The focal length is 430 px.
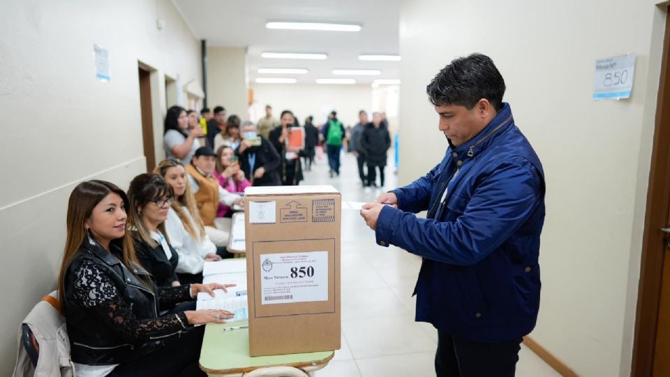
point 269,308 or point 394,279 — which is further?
point 394,279

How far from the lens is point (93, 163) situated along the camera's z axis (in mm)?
2350

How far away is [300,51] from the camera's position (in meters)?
9.27

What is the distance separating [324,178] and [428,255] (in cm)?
866

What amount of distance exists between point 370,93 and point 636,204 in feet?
56.1

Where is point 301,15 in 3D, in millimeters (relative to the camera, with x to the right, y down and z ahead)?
(-485, -2474, 6102)

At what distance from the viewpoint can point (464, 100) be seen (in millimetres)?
1218

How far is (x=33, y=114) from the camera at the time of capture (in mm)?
1669

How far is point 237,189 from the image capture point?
4.21 m

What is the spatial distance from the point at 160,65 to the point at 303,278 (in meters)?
3.94

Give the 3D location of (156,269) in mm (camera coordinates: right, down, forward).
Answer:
(-862, 393, 2059)

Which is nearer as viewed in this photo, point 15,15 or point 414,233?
point 414,233

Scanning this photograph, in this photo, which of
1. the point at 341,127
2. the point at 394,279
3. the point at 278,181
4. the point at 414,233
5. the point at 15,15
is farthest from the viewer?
the point at 341,127

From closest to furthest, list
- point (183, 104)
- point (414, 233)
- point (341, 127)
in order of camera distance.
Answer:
point (414, 233)
point (183, 104)
point (341, 127)

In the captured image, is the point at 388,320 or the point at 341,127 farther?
the point at 341,127

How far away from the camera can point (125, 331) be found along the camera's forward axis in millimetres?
1432

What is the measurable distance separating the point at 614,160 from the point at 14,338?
2.51 metres

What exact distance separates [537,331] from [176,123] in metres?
3.69

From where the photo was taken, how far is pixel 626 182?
6.14 feet

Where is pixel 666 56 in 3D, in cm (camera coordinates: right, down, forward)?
(134, -53, 172)

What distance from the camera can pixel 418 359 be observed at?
253 centimetres

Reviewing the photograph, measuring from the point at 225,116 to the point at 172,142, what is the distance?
288 cm

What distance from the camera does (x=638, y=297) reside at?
6.12 feet
